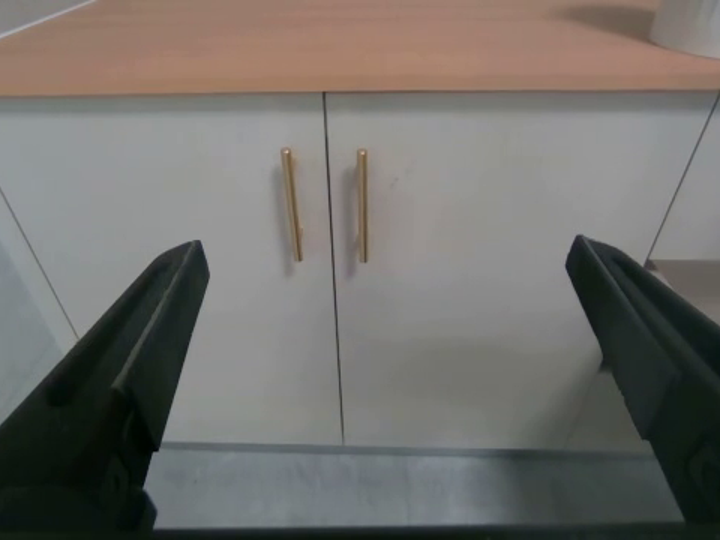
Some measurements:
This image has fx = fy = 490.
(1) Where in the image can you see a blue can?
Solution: I can't answer that: there isn't a blue can in the photo.
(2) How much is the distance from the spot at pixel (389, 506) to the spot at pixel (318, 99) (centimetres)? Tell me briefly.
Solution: approx 71.7 centimeters
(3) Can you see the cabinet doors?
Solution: yep
